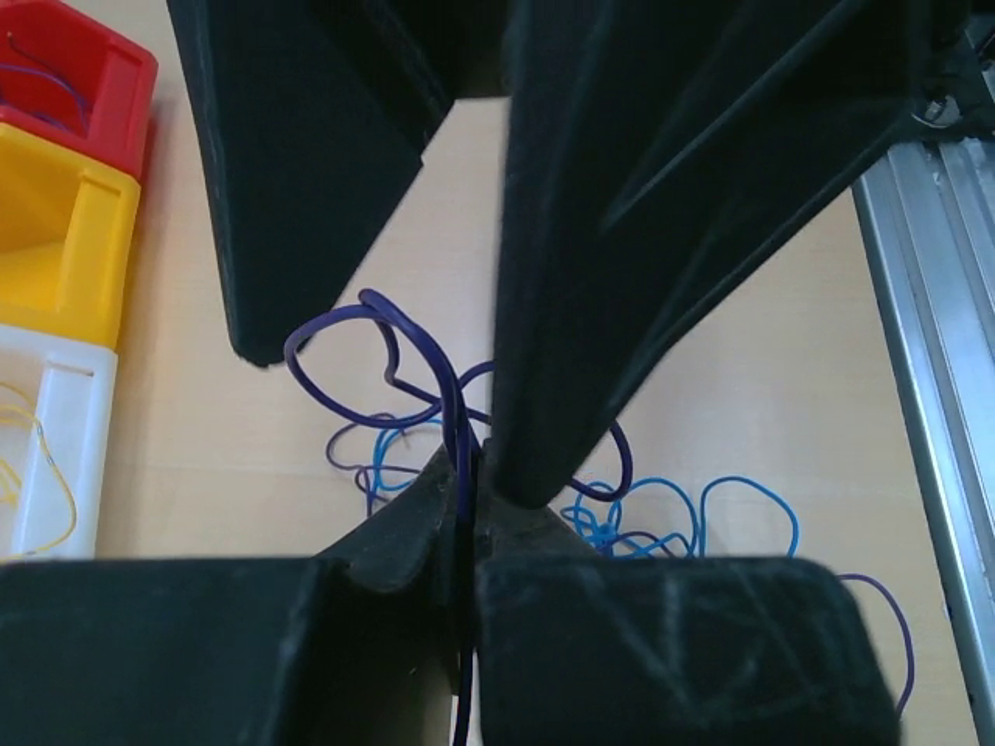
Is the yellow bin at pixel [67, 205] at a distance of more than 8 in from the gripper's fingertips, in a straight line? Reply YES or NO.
YES
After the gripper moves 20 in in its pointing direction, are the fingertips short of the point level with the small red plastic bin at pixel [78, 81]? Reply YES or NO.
NO
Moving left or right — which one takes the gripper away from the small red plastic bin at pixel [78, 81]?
Right
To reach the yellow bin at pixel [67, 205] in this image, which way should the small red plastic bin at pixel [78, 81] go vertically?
Down
